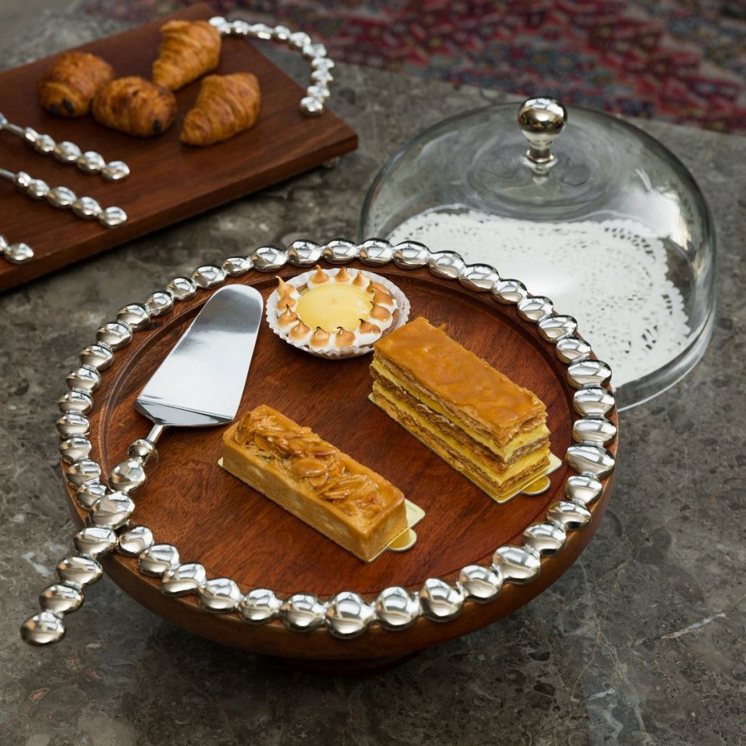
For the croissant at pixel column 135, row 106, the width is 4.5 cm.
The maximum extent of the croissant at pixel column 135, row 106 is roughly 6.5 cm.
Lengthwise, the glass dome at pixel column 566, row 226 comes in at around 23.8 cm.
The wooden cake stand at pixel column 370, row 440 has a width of 30.5 cm.
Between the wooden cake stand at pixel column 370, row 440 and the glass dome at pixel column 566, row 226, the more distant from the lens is the glass dome.
